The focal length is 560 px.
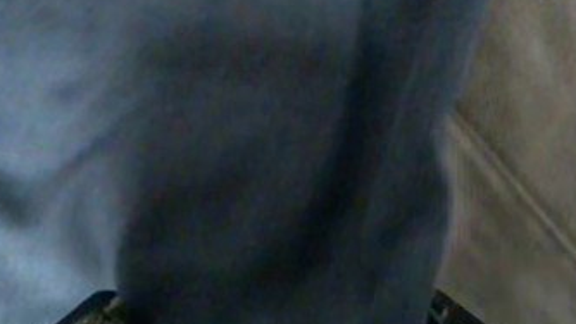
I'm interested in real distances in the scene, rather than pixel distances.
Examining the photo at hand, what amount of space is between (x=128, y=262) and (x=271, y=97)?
35 mm

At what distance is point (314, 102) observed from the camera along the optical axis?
0.283 feet

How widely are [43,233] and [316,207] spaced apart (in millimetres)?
44

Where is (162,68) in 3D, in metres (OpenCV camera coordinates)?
(-0.020, -0.015, 0.087)

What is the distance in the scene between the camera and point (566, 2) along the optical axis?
86 mm

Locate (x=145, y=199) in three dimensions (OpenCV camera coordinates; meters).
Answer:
(-0.022, 0.006, 0.088)

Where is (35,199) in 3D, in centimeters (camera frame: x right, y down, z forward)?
(-4.0, 0.6, 8.8)

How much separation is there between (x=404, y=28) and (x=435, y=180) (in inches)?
0.91

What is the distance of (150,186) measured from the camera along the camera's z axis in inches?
3.45

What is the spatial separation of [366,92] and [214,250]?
0.112ft

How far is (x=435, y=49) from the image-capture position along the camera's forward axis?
8.3 cm

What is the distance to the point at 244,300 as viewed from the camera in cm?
8.9

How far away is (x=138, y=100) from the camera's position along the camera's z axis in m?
0.09

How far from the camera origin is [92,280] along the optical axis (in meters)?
0.09

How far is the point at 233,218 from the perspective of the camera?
88 millimetres

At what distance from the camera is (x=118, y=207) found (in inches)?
3.47

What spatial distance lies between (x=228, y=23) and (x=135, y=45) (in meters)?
0.01
